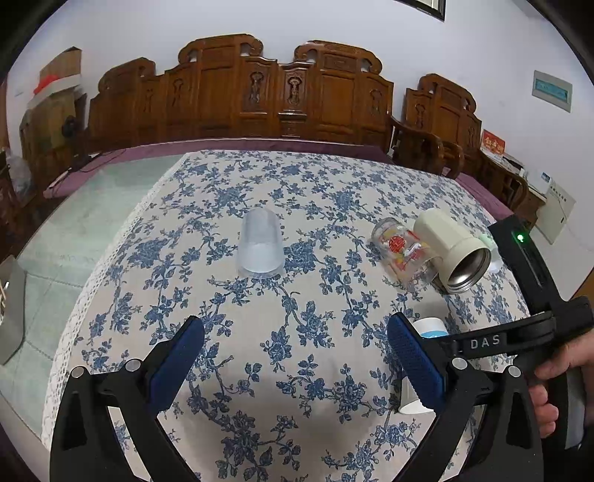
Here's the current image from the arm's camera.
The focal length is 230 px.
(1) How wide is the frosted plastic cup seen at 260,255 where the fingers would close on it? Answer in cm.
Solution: Probably around 5.2 centimeters.
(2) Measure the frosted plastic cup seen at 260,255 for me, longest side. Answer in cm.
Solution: Roughly 9.5 centimeters.
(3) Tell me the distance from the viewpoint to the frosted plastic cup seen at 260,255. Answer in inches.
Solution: I'd estimate 10.7 inches.
